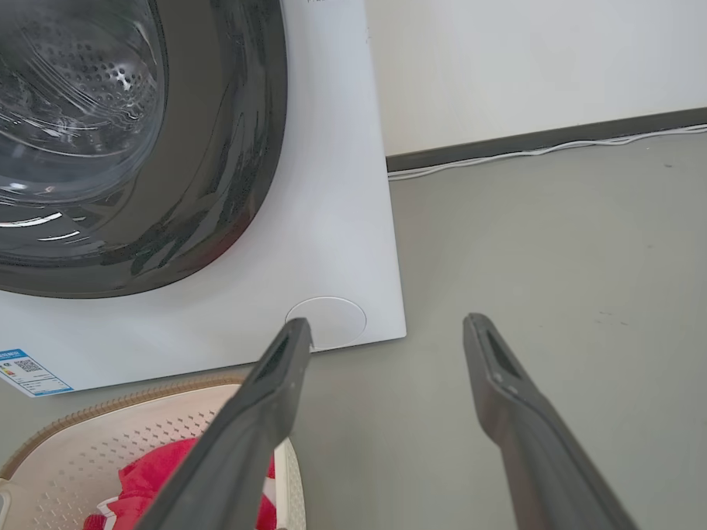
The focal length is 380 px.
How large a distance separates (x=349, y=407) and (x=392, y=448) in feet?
0.256

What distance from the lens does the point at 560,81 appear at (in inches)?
30.13

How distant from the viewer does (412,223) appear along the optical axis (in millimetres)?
743

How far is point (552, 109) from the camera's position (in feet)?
2.652

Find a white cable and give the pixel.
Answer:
[580, 143]

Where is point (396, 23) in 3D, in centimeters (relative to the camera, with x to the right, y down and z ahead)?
(8.1, -45.1, 69.0)

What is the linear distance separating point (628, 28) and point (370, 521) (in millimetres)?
954

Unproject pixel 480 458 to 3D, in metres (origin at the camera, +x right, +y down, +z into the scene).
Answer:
(0.146, 0.223, 0.422)

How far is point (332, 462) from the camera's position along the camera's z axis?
1.487 ft

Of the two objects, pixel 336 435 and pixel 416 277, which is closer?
pixel 336 435

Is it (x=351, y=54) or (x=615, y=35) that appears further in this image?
(x=615, y=35)

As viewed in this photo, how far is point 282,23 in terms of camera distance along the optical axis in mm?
240

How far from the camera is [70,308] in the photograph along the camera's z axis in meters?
0.461

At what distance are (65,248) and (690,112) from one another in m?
1.192

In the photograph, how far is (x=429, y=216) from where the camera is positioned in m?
0.749

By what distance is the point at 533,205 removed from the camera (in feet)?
2.333

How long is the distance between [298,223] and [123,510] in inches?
13.69
